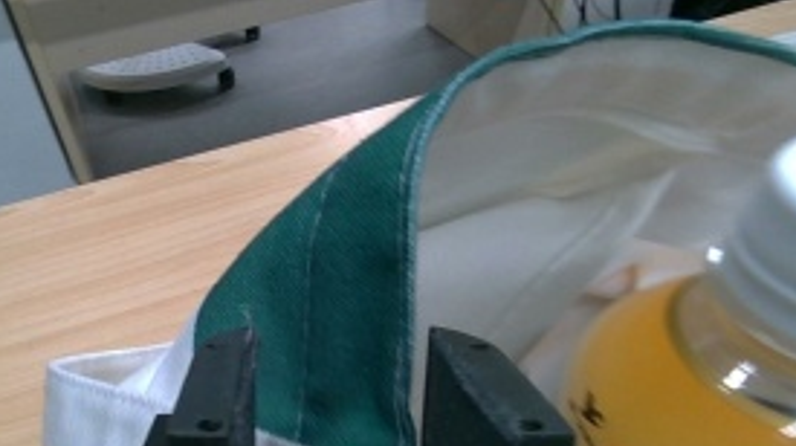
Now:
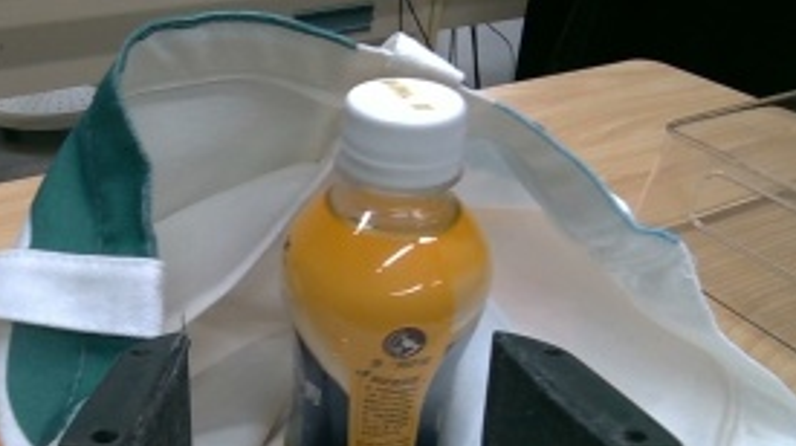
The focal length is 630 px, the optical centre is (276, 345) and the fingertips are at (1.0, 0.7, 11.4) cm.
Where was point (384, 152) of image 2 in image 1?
out of view
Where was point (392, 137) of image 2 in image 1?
out of view
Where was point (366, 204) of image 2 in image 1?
[752, 353]
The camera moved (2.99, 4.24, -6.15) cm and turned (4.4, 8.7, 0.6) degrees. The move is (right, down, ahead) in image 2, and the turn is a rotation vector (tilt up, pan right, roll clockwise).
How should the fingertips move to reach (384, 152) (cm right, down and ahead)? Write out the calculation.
Match in image 1: out of view, so can't triangulate
Depth by eye ~ 14.5 cm
Right of the camera = (x - centre x) * depth / focal length = (384 - 276) * 14.5 / 630 = 2.5 cm
Down from the camera = (y - centre y) * depth / focal length = (152 - 345) * 14.5 / 630 = -4.4 cm
From the fingertips = (right, down, depth) - fingertips = (2.5, -4.4, 14.5) - (1.0, 0.7, 11.4) = (1.5, -5.1, 3.1) cm
Would the fingertips close on that exact spot? no
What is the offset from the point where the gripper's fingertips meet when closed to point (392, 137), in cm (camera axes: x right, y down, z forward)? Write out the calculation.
Match in image 1: out of view, so can't triangulate
Depth by eye ~ 14.2 cm
Right of the camera = (x - centre x) * depth / focal length = (392 - 276) * 14.2 / 630 = 2.6 cm
Down from the camera = (y - centre y) * depth / focal length = (137 - 345) * 14.2 / 630 = -4.7 cm
From the fingertips = (right, down, depth) - fingertips = (2.6, -4.7, 14.2) - (1.0, 0.7, 11.4) = (1.6, -5.4, 2.8) cm
Would the fingertips close on that exact spot? no
